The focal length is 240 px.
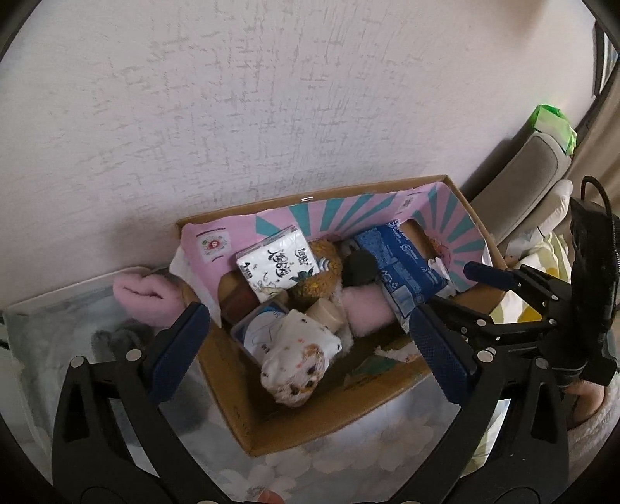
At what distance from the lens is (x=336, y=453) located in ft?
0.597

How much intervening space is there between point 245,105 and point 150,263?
179 millimetres

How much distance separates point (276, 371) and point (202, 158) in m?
0.158

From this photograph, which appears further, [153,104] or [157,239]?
[157,239]

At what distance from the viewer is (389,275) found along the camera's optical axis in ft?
0.765

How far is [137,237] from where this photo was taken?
16.8 centimetres

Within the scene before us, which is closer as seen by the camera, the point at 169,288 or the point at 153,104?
the point at 153,104

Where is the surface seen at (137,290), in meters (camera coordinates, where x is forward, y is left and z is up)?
(0.179, 0.161, -0.038)

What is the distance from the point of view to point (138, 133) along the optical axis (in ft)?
0.333

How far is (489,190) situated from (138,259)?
1.863 ft

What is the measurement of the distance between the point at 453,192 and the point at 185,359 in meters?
0.313

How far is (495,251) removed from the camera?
0.217 m

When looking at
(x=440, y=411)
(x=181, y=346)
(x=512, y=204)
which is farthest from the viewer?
(x=512, y=204)

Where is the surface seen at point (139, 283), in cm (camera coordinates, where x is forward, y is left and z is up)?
(18.0, 15.9, -3.1)

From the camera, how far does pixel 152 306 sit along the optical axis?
0.601 feet

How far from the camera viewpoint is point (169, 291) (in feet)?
0.631

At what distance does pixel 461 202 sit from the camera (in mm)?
249
